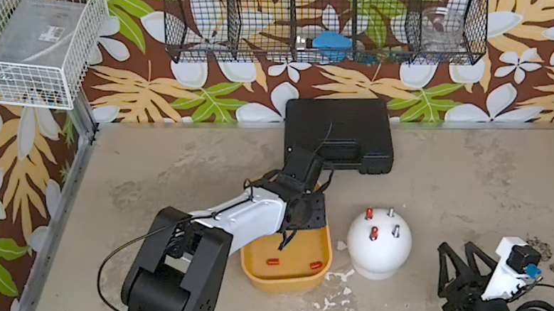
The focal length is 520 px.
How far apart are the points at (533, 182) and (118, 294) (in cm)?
88.4
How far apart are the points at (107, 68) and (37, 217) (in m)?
0.349
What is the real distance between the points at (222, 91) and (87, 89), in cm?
30.2
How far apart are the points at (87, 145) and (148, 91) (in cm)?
21.2
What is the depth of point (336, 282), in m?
0.977
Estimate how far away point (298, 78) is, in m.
1.172
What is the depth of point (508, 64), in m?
1.130
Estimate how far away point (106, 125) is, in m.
1.257
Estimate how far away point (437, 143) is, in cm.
120.1
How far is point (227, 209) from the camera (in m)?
0.663
